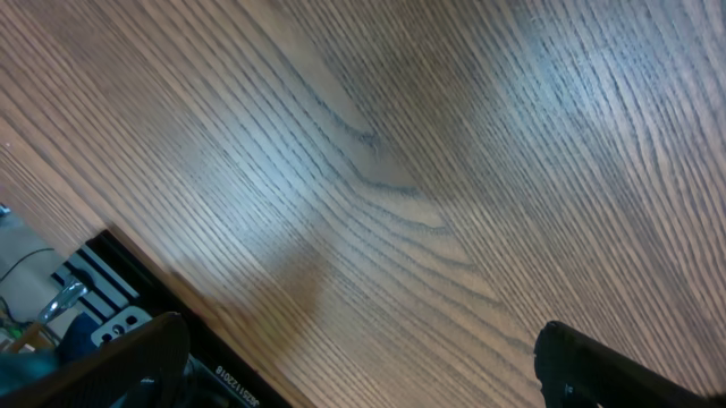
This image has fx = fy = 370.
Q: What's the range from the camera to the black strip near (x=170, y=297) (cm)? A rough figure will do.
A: 29
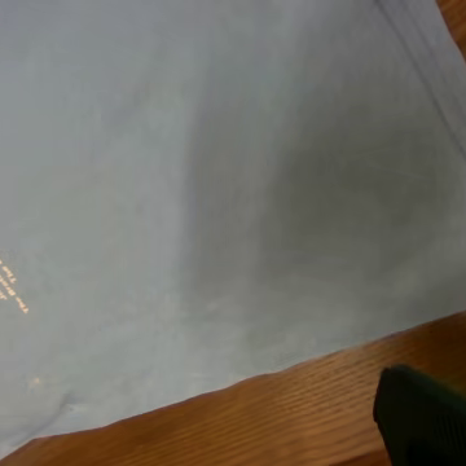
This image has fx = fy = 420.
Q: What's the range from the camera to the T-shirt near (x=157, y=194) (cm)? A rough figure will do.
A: 21
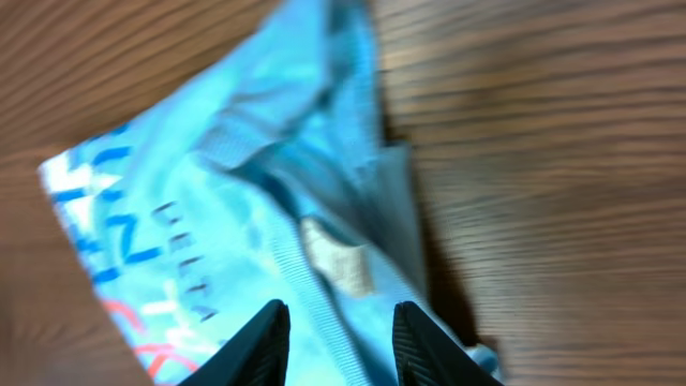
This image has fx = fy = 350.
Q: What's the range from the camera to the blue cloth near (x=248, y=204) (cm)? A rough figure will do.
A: 17
